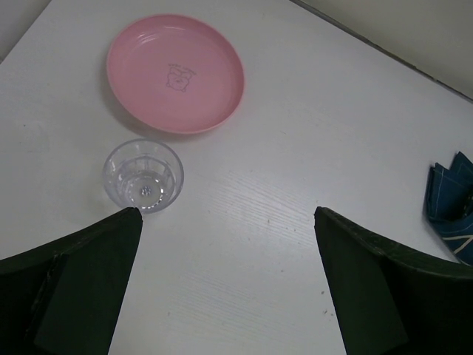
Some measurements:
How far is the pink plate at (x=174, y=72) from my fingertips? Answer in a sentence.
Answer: The separation between the fingertips and the pink plate at (x=174, y=72) measures 14 inches.
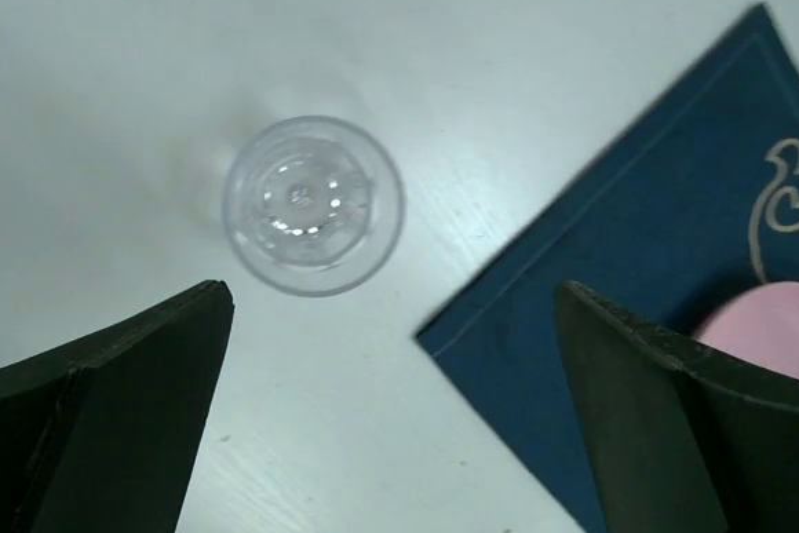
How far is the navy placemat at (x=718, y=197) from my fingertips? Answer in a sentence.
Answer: The separation between the fingertips and the navy placemat at (x=718, y=197) measures 14 inches.
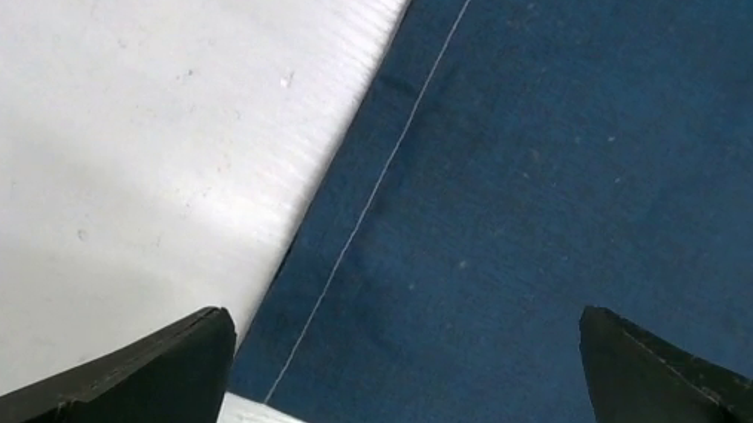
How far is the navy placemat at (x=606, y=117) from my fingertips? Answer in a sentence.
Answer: The separation between the fingertips and the navy placemat at (x=606, y=117) measures 6 inches.
